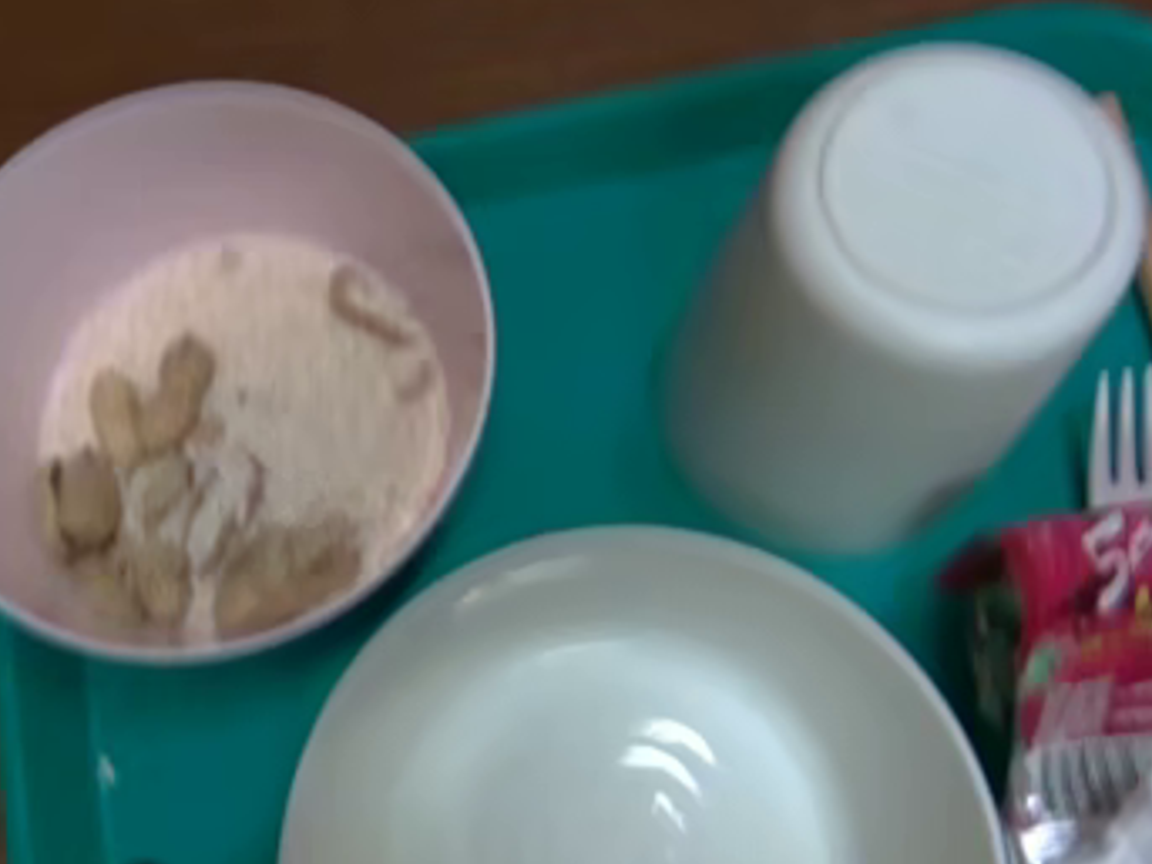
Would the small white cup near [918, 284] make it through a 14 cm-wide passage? Yes.
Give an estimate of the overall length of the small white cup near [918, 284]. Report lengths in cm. 10.0 cm.
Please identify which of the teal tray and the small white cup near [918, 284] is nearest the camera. The small white cup.
